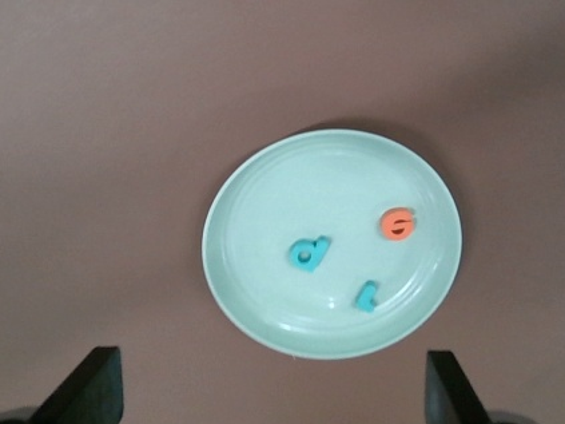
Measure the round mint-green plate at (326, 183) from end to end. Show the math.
Physical span ≈ 19.6 cm
Opposite edges: (203, 244), (461, 244)
Apparent span = 461 − 203 = 258 px
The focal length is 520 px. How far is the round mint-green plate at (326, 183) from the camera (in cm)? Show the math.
Distance = focal length × physical span / apparent span = 520 × 19.6 / 258 = 39.5 cm
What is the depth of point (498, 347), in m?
0.464
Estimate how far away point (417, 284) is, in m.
0.425
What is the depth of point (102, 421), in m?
0.134
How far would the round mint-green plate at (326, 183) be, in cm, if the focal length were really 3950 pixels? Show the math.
Distance = focal length × physical span / apparent span = 3950 × 19.6 / 258 = 300.1 cm
